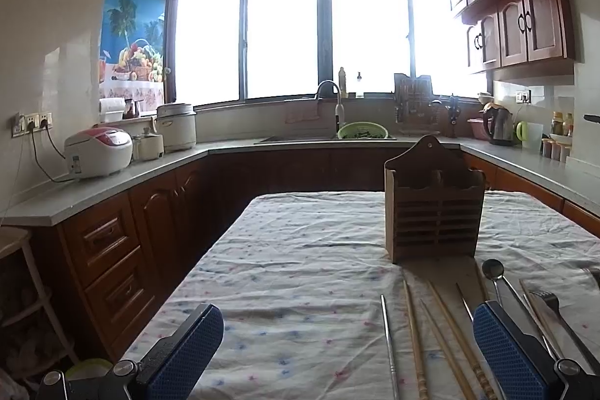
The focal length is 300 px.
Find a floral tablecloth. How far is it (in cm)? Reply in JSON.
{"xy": [287, 336], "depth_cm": 30.0}
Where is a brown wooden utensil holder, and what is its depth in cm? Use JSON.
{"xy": [433, 202], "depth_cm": 42.6}
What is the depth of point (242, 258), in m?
0.472
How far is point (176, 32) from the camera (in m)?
1.964
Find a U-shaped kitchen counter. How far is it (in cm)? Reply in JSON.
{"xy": [163, 168], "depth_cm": 116.7}
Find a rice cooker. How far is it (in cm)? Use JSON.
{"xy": [98, 151], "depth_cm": 92.1}
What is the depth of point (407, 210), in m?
0.428
